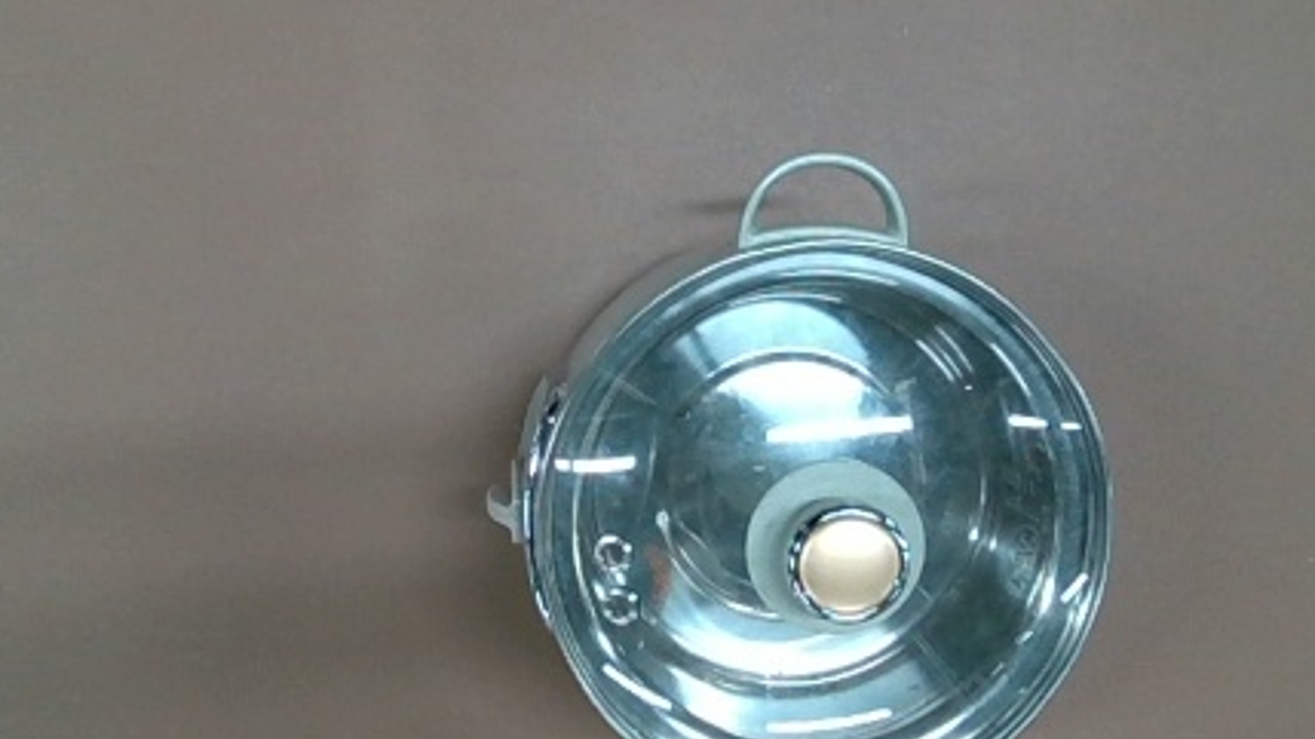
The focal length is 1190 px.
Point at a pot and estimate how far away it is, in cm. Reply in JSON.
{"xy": [807, 501], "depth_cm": 45.3}
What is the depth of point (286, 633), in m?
0.62
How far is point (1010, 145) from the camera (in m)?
0.61
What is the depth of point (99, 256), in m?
0.60
